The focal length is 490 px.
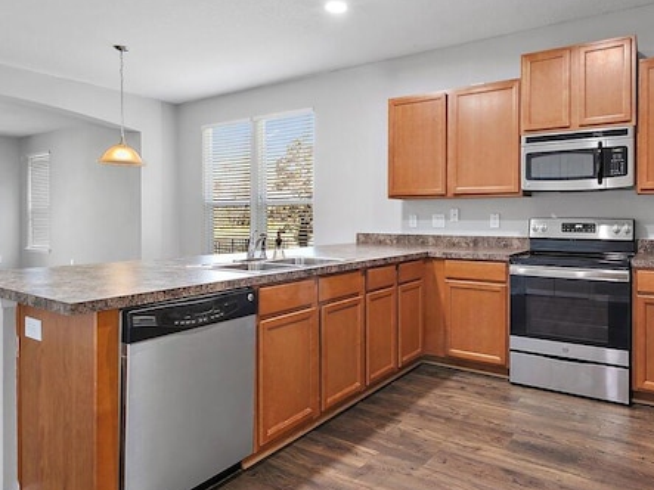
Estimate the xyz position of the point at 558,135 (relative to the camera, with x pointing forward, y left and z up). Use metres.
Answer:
(3.32, -1.66, 0.79)

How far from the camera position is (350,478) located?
7.39 ft

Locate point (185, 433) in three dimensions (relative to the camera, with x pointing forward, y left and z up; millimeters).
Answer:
(2029, 554, -748)

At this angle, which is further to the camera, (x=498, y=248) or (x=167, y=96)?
(x=167, y=96)

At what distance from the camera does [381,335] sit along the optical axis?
3.31 m

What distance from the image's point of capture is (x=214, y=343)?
2.13 m

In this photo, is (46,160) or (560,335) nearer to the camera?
(560,335)

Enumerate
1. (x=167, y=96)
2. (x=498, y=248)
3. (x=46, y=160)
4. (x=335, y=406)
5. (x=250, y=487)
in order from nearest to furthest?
1. (x=250, y=487)
2. (x=335, y=406)
3. (x=498, y=248)
4. (x=167, y=96)
5. (x=46, y=160)

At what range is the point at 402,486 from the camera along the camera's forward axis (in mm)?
2168

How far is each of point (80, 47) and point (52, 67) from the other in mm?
849

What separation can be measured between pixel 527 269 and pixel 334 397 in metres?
1.56

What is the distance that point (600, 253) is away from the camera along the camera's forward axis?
3398mm

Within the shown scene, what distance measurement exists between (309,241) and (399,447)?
3.12m

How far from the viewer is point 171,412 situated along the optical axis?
1.97 metres

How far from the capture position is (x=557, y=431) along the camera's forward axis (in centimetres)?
262

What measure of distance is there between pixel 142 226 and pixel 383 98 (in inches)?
144

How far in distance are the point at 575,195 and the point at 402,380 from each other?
76.1 inches

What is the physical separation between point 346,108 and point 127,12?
2059 millimetres

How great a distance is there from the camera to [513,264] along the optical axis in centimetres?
331

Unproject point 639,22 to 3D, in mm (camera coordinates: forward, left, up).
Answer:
(3290, -2270, 1612)

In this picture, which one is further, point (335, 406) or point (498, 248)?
point (498, 248)

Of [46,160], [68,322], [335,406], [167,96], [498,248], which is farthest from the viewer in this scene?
[46,160]

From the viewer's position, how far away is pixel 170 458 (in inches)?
78.2
